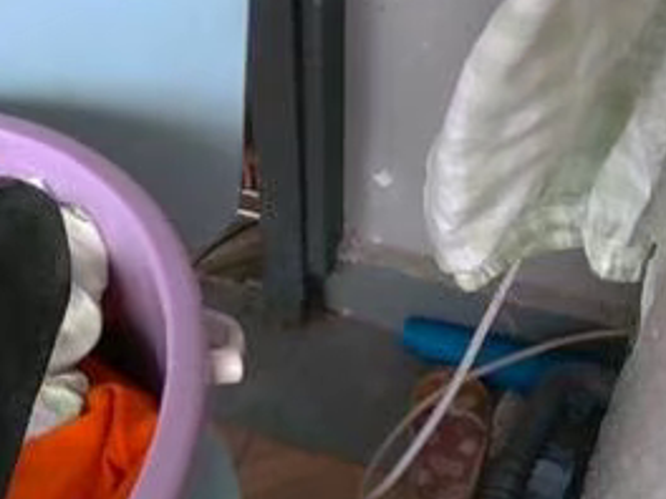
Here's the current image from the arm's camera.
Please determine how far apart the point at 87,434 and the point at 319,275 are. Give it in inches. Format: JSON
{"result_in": 27.4}
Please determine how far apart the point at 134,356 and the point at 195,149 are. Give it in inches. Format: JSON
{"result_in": 6.2}
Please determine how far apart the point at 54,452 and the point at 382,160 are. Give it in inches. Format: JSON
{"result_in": 26.6}
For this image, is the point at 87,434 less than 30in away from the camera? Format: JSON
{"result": true}
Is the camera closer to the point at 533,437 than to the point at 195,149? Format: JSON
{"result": false}
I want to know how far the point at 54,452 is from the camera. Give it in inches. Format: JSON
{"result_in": 13.4}
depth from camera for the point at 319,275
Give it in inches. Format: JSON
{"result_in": 40.8}
